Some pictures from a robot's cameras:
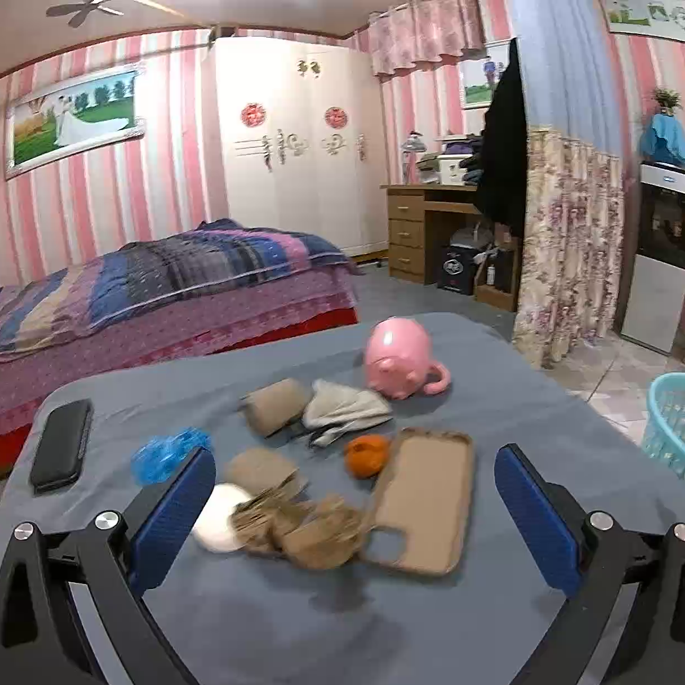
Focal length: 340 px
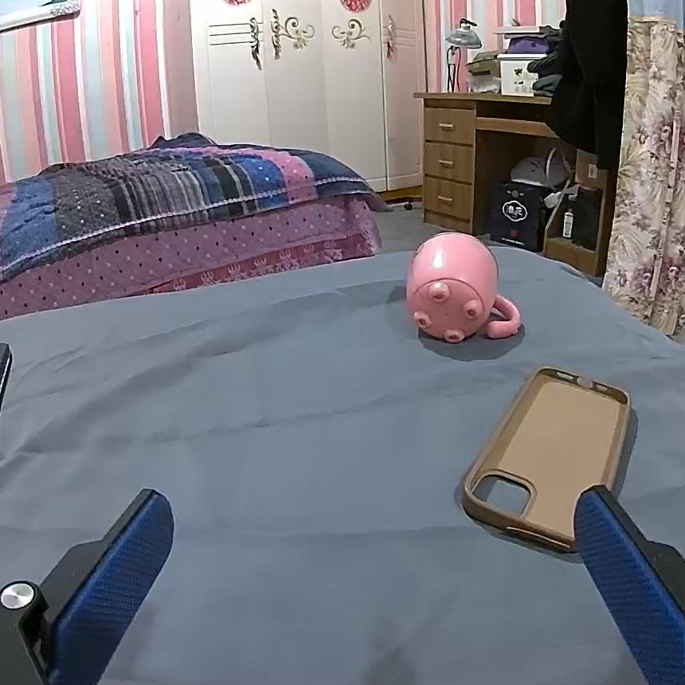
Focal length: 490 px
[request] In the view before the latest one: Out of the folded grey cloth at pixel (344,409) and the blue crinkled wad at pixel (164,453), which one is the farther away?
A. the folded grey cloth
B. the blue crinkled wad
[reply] A. the folded grey cloth
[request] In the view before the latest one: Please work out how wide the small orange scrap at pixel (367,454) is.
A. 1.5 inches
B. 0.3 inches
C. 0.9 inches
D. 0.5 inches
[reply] A. 1.5 inches
